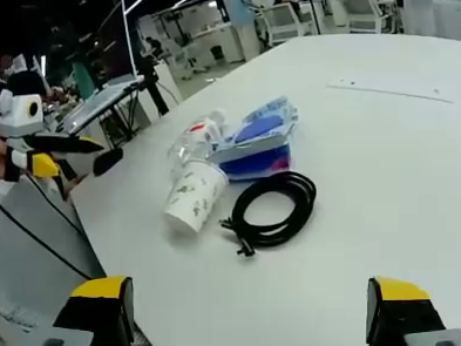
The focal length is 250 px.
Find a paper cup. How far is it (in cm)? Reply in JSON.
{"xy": [202, 182], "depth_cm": 29.9}
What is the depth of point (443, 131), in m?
0.293
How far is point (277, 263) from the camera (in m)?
0.241
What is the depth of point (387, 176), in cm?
27.6
